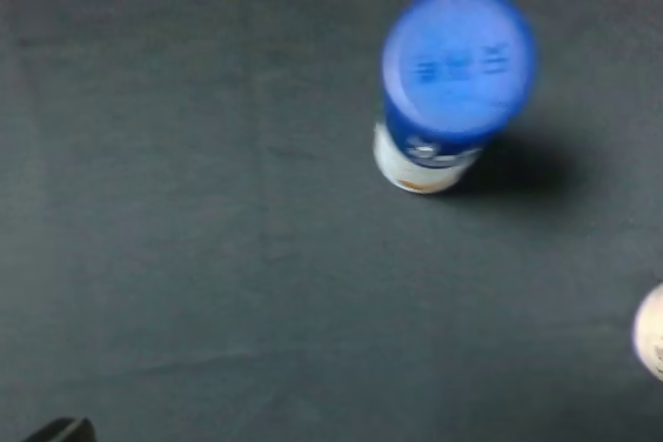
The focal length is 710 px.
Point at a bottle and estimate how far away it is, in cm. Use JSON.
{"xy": [457, 64], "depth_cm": 23.8}
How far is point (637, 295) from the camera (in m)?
0.399
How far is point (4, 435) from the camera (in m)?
0.407
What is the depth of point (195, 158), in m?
0.403
